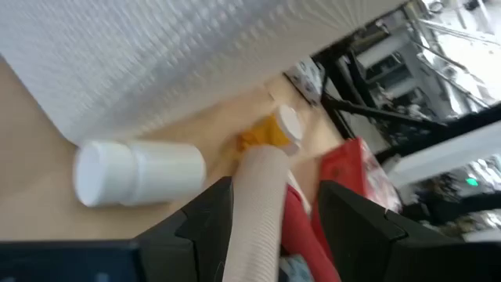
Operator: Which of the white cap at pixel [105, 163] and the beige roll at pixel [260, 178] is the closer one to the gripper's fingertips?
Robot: the white cap
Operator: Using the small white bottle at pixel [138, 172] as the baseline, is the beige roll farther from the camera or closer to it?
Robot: farther
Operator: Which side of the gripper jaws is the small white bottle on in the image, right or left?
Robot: left
